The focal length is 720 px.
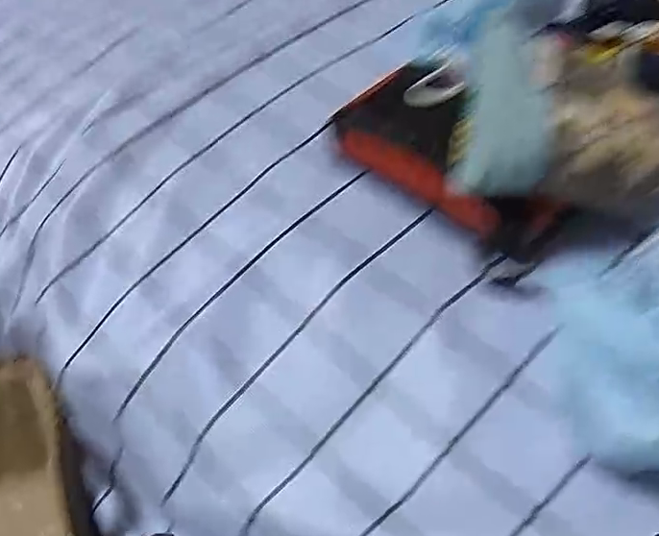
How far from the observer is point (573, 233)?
279 millimetres

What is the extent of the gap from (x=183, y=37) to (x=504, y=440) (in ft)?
1.08

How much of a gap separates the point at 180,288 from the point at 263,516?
10.7 centimetres

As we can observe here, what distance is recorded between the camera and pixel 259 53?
40.7 centimetres

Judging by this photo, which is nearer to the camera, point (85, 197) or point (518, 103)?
point (518, 103)

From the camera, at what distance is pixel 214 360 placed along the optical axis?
289 mm

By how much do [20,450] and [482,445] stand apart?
0.29m

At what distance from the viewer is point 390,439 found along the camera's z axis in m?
0.25

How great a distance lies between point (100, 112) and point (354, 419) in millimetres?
247

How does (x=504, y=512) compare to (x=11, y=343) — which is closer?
(x=504, y=512)

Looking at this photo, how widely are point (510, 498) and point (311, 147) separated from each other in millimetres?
192

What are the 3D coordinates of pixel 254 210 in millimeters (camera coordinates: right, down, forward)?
(-35, -26, 328)

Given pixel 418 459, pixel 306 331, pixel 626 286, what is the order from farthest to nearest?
pixel 306 331
pixel 418 459
pixel 626 286

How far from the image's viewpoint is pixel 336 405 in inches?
10.51

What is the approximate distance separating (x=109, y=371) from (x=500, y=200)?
0.18 m

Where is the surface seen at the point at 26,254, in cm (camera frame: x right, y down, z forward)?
(-16.2, -1.1, 36.1)

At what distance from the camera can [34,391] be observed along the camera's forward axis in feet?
1.21

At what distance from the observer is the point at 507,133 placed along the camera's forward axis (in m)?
0.25

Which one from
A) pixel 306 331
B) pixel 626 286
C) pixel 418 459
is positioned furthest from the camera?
pixel 306 331

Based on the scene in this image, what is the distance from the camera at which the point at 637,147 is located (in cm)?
24.2

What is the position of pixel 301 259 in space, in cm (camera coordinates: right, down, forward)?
(-1.2, -0.4, 30.4)

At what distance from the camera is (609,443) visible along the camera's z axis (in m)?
0.20

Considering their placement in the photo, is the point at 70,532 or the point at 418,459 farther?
the point at 70,532
